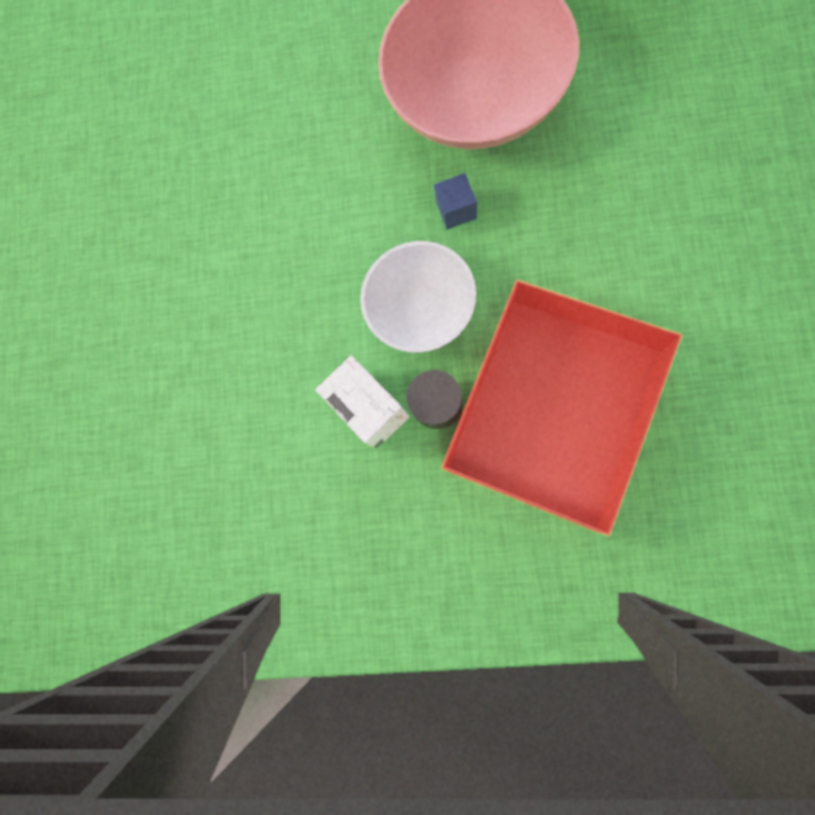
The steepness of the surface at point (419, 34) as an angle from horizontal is 49°.
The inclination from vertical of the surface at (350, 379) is 90°.
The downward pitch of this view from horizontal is 78°.
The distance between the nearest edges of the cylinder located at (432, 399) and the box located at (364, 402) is 0.004 m.
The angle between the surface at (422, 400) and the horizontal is 0°.
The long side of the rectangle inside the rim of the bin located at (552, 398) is 0.172 m.
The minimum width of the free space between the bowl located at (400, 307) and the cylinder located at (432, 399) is 0.020 m.
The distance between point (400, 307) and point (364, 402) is 0.118 m.
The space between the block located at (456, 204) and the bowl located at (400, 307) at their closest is 0.030 m.
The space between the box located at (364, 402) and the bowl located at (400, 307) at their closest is 0.030 m.
